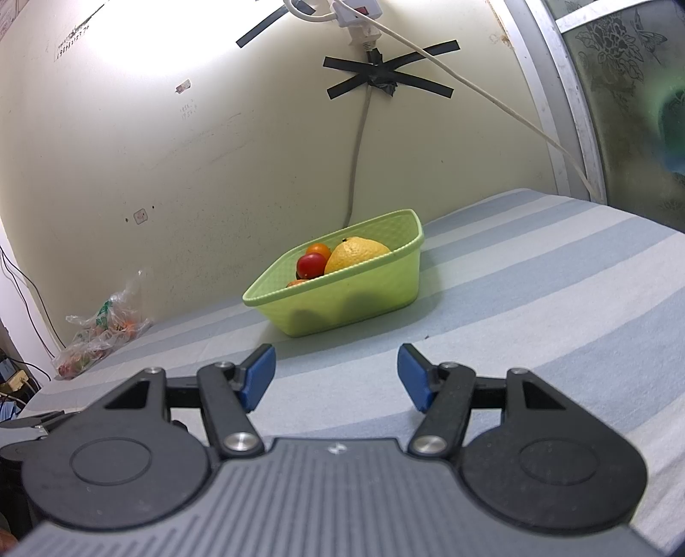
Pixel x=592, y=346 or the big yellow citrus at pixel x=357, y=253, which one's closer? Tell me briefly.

That's pixel x=592, y=346.

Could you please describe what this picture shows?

The picture shows a light green basket holding red, orange and yellow fruit on a striped surface, with a black gripper in the foreground and a pale wall behind.

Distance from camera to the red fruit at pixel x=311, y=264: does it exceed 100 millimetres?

Yes.

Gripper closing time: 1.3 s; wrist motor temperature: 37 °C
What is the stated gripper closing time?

The stated gripper closing time is 1.3 s.

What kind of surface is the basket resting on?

The basket is resting on a surface with blue-grey and whitish stripes.

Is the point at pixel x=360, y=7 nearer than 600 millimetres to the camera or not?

Yes.

